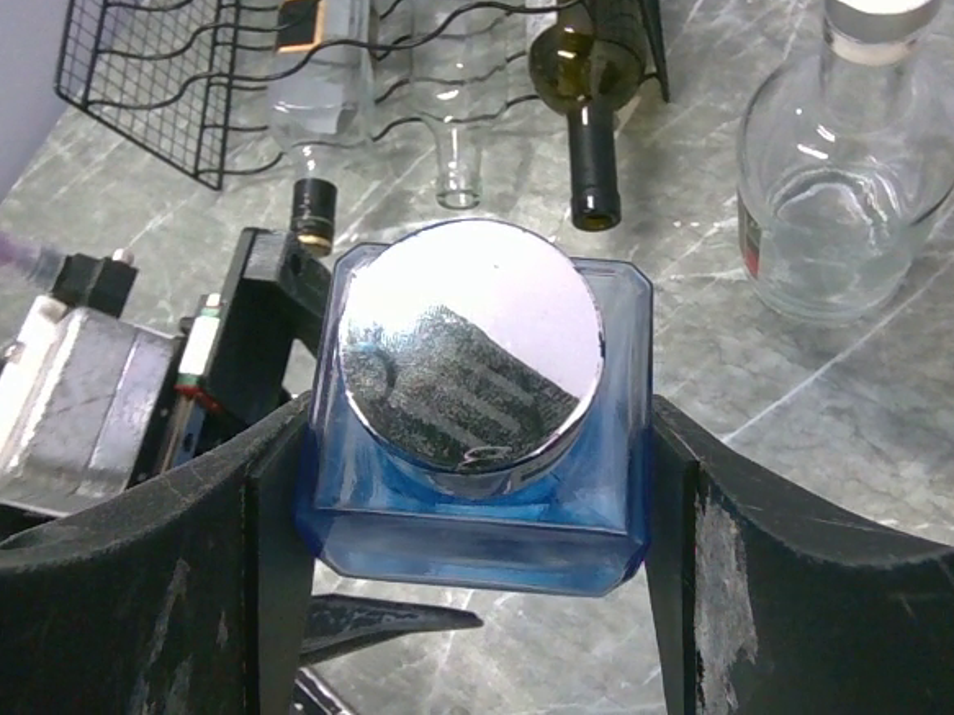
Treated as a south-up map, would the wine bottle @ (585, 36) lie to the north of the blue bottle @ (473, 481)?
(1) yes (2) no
(2)

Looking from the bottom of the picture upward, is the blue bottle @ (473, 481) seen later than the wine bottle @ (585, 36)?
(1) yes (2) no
(2)

